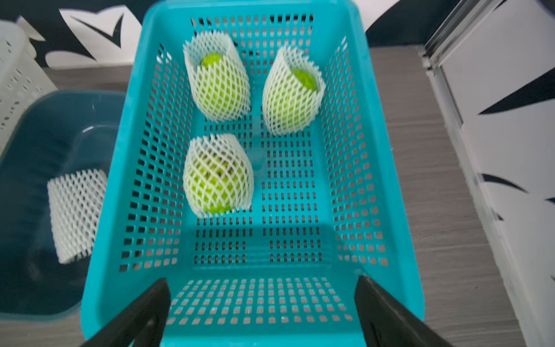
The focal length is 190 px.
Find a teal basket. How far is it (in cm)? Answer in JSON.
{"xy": [263, 269], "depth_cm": 24.6}
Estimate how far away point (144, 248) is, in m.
0.196
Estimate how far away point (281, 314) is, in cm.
16.9
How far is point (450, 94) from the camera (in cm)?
36.5
